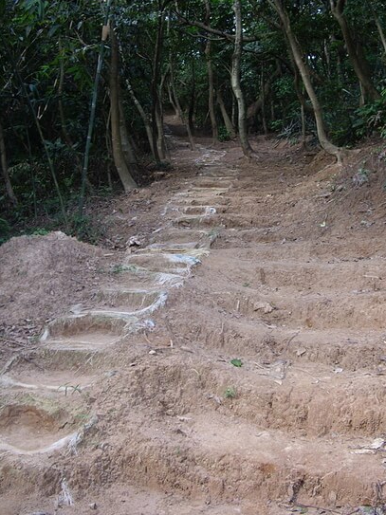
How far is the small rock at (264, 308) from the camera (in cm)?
450.8
